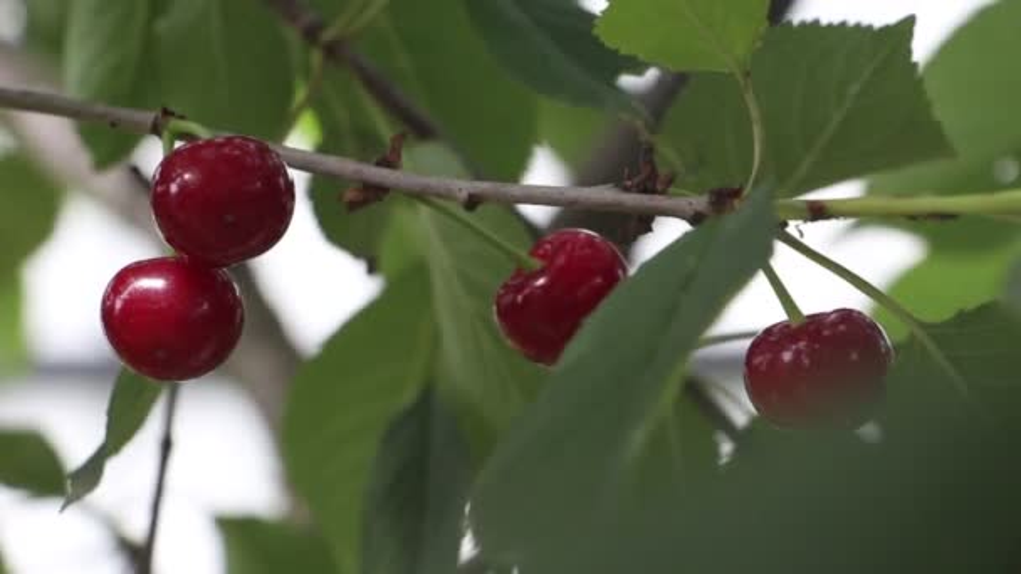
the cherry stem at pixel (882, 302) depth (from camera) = 298 mm
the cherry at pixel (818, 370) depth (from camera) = 303 mm
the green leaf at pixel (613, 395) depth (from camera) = 240 mm
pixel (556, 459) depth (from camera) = 235 mm
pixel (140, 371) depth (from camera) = 327 mm
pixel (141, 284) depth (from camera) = 327 mm
